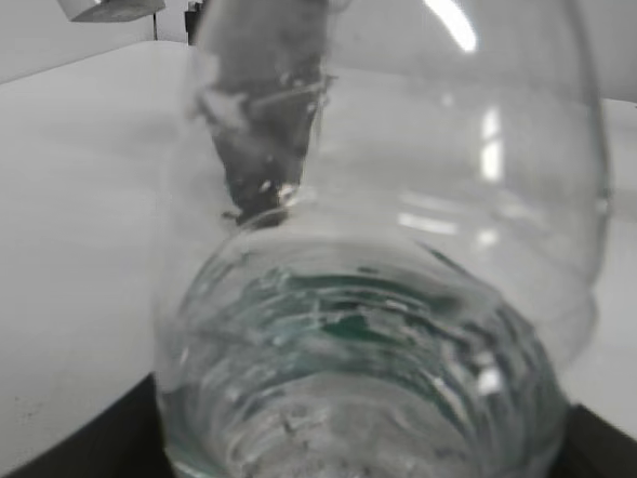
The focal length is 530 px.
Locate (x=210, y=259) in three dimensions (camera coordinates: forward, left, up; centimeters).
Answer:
(26.2, 5.3, -1.0)

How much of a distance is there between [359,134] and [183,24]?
0.34 meters

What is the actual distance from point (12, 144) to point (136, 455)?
1.133ft

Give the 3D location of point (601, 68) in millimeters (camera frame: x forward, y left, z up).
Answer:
(536, -288, 173)

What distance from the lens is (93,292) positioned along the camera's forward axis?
235mm

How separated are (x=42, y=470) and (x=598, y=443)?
7.8 cm

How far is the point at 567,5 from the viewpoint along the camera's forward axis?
51.9 centimetres

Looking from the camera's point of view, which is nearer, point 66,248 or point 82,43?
point 66,248

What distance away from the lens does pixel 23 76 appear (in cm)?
47.5

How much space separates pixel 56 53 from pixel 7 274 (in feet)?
1.13

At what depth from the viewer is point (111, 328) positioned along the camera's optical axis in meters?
0.22

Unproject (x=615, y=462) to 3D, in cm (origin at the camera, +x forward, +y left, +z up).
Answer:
(7.4, -4.1, -3.0)

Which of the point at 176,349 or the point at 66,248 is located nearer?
the point at 176,349

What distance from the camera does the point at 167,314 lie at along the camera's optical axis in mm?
226

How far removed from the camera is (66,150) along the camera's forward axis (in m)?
0.36

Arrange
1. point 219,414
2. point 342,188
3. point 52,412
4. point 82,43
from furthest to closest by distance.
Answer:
1. point 82,43
2. point 342,188
3. point 52,412
4. point 219,414

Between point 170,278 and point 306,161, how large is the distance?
15.5 centimetres

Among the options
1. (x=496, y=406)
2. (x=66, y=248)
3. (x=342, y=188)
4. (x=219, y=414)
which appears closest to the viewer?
(x=496, y=406)

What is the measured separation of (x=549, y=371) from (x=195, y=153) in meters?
0.26

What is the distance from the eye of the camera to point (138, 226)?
0.28m

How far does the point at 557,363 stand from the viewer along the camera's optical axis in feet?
0.72

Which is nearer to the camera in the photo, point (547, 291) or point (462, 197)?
point (547, 291)

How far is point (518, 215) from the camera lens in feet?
1.08
